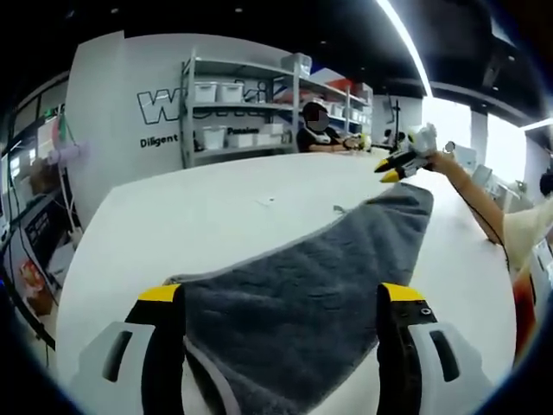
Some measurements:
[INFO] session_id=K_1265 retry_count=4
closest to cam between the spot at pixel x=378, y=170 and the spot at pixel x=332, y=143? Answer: the spot at pixel x=378, y=170
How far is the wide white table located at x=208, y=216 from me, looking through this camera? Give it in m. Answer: approximately 0.349 metres
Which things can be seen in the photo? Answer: Grey cloth, white table, grippers, shelves, white bins, people, ceiling lights, wall lettering.
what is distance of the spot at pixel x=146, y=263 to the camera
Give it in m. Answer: approximately 0.206 metres
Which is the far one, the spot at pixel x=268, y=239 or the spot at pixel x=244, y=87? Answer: the spot at pixel x=244, y=87
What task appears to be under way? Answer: Someone seems to be handling or folding a cloth with grippers.
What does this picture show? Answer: A wide-angle view of a workroom where black, white and yellow grippers are around a dark grey cloth on a white table, with shelves and a person in the background.
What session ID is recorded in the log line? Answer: K_1265
